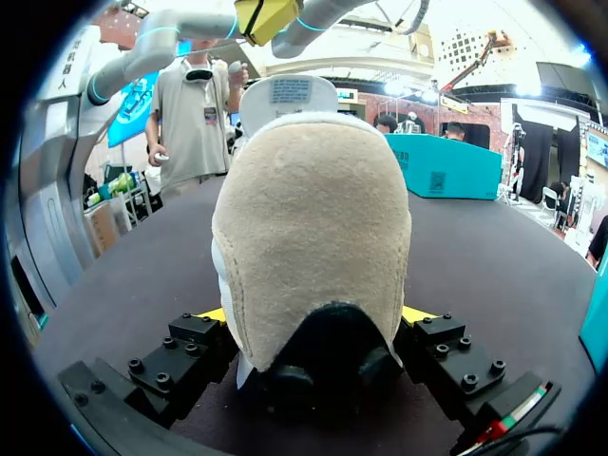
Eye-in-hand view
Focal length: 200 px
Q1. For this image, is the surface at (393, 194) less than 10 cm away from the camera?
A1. yes

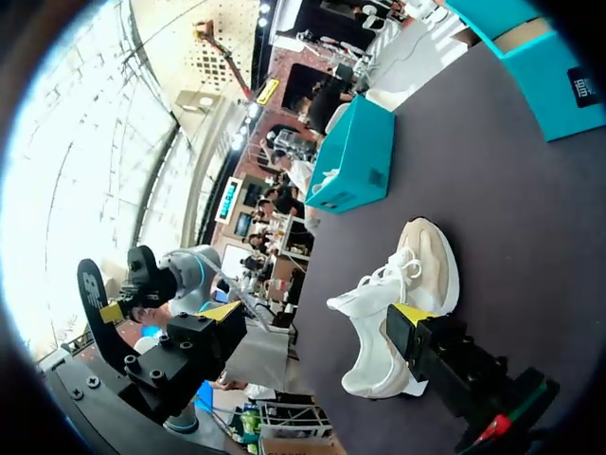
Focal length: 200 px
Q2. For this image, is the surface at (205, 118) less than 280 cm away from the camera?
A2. no

